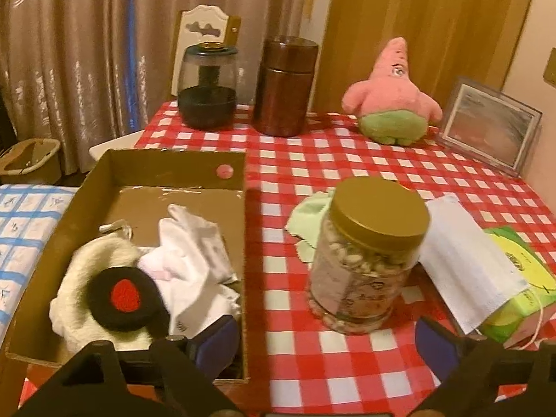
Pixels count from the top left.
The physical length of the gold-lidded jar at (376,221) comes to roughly 0.164 m.
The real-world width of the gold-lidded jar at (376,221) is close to 0.091 m.
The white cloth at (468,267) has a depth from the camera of 0.366 m.
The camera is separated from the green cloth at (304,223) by 0.477 m.
